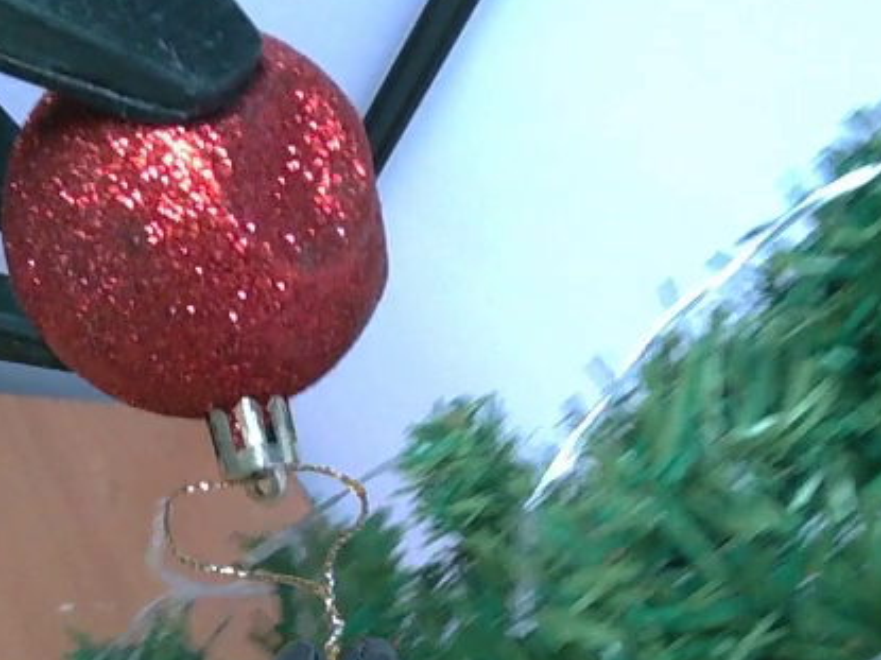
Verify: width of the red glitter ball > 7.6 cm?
no

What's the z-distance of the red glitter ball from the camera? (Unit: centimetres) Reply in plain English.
Depth: 8.9 cm.

